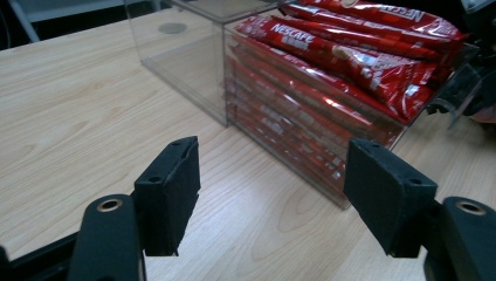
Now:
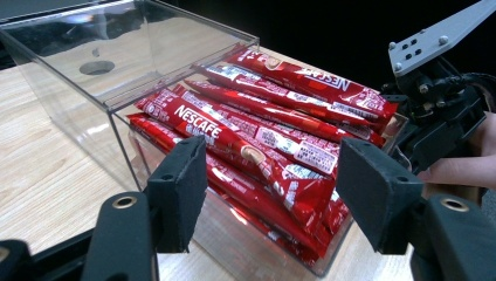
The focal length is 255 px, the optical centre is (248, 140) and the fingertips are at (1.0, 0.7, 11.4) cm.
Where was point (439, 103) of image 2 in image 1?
out of view
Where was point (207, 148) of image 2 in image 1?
[299, 55]
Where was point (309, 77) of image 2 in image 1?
[384, 11]
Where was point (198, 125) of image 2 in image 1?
[293, 35]
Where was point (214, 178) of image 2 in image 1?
[307, 72]
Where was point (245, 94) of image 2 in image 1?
[325, 24]
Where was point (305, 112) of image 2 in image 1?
[381, 37]
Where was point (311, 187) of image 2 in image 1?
[394, 72]
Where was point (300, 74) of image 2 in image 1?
[375, 9]
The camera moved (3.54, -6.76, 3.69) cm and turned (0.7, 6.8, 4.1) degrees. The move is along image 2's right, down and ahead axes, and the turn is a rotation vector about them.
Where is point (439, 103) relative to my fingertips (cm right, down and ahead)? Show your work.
Match in image 1: out of view, so can't triangulate
Depth ≈ 19.8 cm
Right of the camera ≈ 15.0 cm
Down from the camera ≈ -2.9 cm
Offset = (right, down, depth) - fingertips = (15.0, -2.9, 19.8) - (1.0, 0.7, 11.4) = (14.0, -3.6, 8.4) cm
Would closing now pinch that exact spot? no
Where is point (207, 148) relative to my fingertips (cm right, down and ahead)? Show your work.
Match in image 1: (299, 55)
Lens distortion: small
Corrected for the turn = (299, 55) rotated by (-0.7, -6.8, -4.1) degrees = (262, 57)
Shift in y = 57 - 148 = -91 px
Pixels from centre = 57 - 140 = -83 px
Depth = (focal length · move down - pixels from centre · move ahead) / shift = (255 · (-6.76) - (-83) · 3.69) / (-91) = (-1723.8 - (-306.27)) / (-91) = -1417.53 / (-91) = 15.6 cm
Right of the camera = (x - centre x) · depth / focal length = (207 - 248) · 15.6 / 255 = -2.5 cm
Down from the camera = (y - centre y) · depth / focal length = (148 - 140) · 15.6 / 255 = 0.5 cm
Offset = (right, down, depth) - fingertips = (-2.5, 0.5, 15.6) - (1.0, 0.7, 11.4) = (-3.5, -0.2, 4.2) cm
Would closing now pinch that exact spot? no
